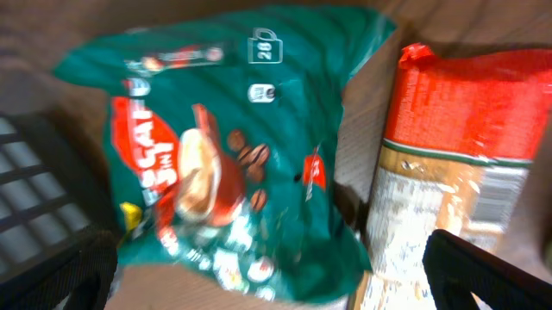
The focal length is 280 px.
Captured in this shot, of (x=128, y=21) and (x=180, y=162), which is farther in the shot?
(x=128, y=21)

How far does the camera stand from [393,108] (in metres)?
0.184

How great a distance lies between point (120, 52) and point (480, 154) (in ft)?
0.746

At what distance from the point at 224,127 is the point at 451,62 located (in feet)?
0.466

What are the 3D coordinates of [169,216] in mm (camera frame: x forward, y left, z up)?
(183, 68, -41)

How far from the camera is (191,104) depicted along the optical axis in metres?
0.158

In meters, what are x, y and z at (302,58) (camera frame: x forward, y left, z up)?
(0.145, -0.015, 0.049)

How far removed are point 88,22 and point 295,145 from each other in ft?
0.765

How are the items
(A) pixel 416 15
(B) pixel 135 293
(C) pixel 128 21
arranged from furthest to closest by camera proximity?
(B) pixel 135 293 → (C) pixel 128 21 → (A) pixel 416 15

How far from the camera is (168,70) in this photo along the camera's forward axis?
6.14 inches

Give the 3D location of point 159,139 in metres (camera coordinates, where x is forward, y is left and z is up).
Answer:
(0.199, 0.081, 0.010)

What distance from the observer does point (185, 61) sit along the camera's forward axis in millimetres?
149

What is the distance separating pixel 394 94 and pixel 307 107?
7.2 centimetres

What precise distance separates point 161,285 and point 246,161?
0.250 metres

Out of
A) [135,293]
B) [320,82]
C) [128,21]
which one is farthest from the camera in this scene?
[135,293]

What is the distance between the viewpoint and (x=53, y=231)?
0.226 metres

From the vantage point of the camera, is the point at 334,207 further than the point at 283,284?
Yes

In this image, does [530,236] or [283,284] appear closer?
[283,284]

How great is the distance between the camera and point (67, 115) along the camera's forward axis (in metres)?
0.287

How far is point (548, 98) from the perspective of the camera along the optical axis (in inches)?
6.15

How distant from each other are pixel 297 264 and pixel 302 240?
0.051 feet

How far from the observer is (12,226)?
0.205 metres

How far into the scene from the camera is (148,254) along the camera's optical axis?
19.7 centimetres
